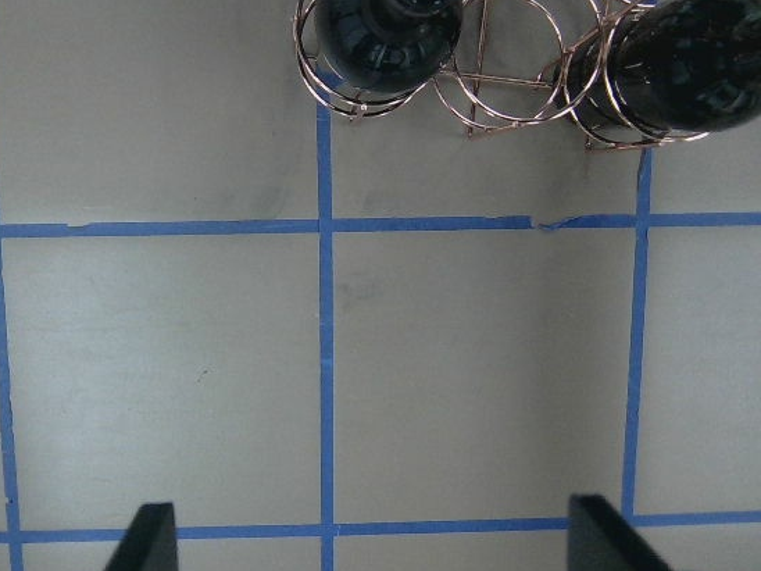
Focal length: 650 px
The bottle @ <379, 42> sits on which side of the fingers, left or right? Right.
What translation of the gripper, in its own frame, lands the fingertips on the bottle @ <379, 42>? Right: 1.5 cm / up: 14.8 cm / forward: 15.0 cm.
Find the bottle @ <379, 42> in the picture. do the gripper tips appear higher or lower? Lower.
